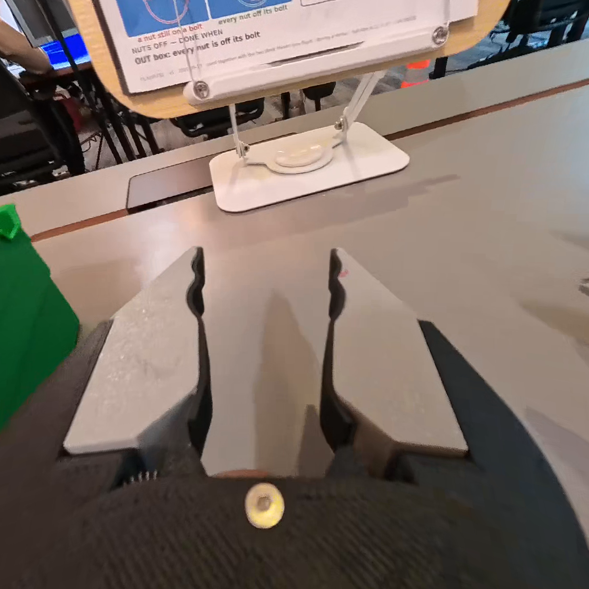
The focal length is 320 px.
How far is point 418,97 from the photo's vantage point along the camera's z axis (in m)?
0.52

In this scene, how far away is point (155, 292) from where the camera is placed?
98 millimetres

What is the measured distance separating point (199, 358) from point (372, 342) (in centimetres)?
4.5

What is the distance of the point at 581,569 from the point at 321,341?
0.564 ft

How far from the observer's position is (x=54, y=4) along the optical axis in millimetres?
1194

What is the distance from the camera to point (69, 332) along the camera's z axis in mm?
232

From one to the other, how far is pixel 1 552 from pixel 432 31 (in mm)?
349

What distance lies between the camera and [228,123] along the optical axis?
70.77 inches

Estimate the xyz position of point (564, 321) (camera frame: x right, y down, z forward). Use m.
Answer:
(0.163, 0.016, 0.215)

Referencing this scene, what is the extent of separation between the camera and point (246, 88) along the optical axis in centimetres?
24.1

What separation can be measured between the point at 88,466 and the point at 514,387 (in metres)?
0.20

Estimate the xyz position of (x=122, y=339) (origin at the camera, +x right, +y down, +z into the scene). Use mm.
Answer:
(-45, 12, 82)

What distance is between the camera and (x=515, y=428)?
2.75 inches

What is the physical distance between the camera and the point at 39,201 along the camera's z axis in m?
0.43

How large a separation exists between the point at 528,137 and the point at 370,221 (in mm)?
231

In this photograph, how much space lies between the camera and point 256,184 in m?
0.38

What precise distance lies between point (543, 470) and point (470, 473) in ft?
0.04

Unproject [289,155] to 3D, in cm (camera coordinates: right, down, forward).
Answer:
(-0.8, -17.6, 40.4)
